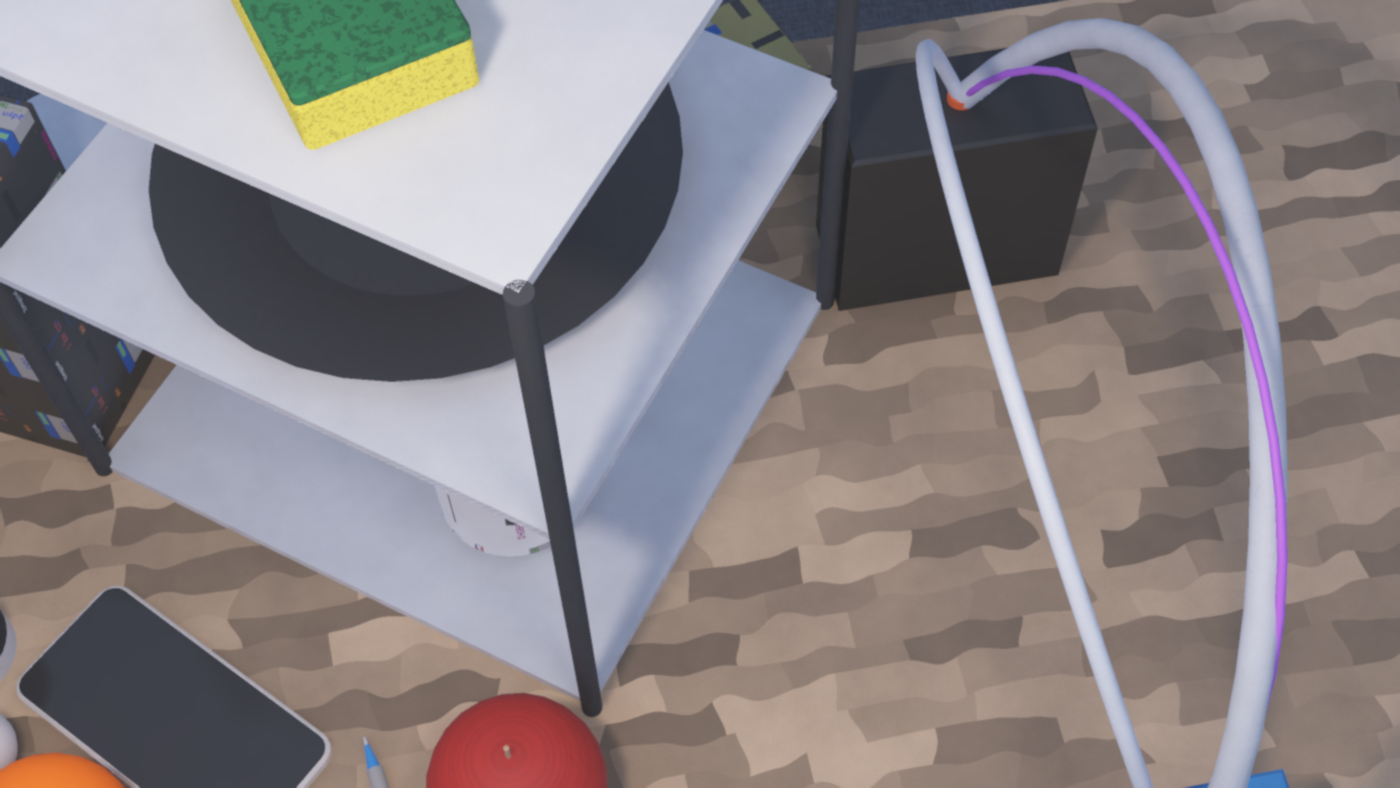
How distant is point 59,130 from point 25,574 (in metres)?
0.230

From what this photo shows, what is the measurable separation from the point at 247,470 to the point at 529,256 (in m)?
0.428

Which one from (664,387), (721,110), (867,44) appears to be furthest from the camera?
(867,44)

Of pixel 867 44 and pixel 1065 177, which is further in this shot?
pixel 867 44

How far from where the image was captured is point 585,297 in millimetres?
810

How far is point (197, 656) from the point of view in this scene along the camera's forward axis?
0.939m

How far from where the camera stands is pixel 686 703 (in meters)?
0.931

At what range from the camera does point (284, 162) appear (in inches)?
25.15

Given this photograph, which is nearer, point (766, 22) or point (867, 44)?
point (766, 22)

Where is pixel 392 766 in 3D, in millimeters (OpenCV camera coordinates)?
(-150, 182, 917)

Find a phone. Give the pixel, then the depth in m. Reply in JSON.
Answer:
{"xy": [166, 705], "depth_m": 0.926}

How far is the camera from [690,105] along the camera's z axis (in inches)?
34.72

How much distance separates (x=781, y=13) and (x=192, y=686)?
1460 millimetres

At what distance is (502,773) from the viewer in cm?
83.4

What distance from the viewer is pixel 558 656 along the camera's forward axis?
3.079 ft

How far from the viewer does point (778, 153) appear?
34.13 inches

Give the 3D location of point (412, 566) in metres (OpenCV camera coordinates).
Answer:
(-0.148, 0.089, 0.965)

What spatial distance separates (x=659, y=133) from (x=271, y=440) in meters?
0.295
